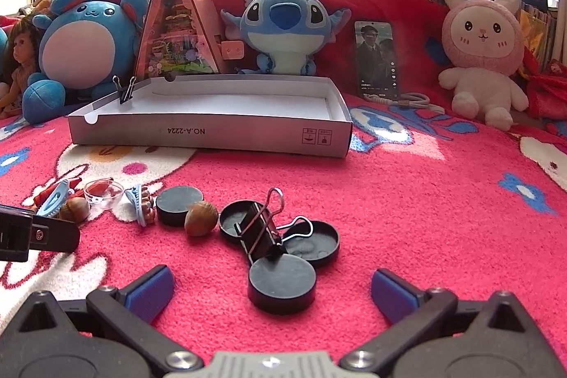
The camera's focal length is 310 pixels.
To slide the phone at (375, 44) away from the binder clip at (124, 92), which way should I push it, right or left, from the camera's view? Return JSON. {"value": "right"}
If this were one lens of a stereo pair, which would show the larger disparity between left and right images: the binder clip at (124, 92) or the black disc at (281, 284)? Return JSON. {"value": "the black disc"}
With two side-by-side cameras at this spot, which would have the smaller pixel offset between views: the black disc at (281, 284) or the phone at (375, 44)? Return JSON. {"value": "the phone"}
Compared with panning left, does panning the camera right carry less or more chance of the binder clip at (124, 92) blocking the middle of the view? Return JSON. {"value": "less"}
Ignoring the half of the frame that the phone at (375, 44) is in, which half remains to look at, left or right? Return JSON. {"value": "left"}
